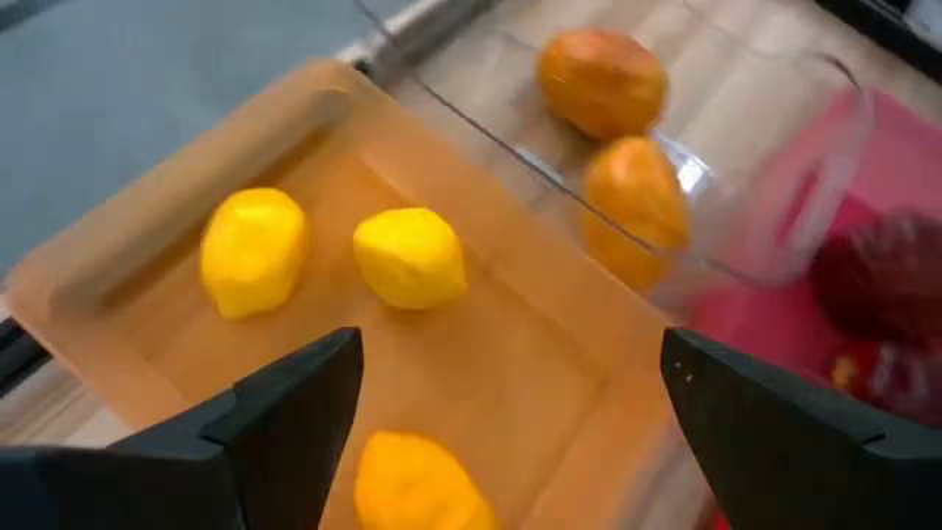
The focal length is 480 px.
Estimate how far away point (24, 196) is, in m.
1.094
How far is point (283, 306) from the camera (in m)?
0.267
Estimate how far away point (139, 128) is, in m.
1.199
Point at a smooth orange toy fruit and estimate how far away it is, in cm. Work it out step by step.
Location: (604, 78)
Opposite edges: (547, 46), (657, 117)
Span in pixels = √((657 - 547)² + (117 - 46)²) = 131 px
Physical span ≈ 8.5 cm
Depth = focal length · physical span / span in pixels = 480 · 8.5 / 131 = 31.1 cm
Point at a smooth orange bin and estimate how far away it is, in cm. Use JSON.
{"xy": [511, 374], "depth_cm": 27.7}
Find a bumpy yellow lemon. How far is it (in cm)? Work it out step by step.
Location: (406, 245)
Opposite edges: (394, 210), (426, 307)
Span in pixels = √((426 - 394)² + (307 - 210)²) = 102 px
Physical span ≈ 5.5 cm
Depth = focal length · physical span / span in pixels = 480 · 5.5 / 102 = 25.9 cm
